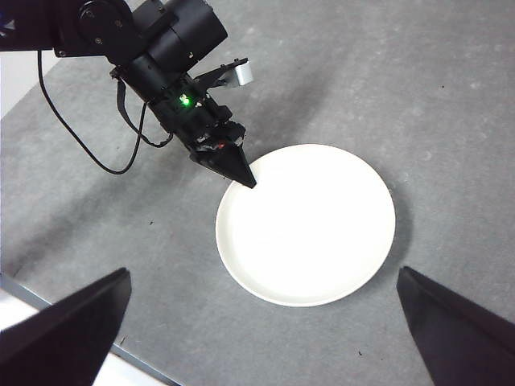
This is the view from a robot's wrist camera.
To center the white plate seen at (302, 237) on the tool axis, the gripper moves 47 millimeters right and 139 millimeters down.
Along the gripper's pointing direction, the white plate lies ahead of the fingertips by 286 millimeters.
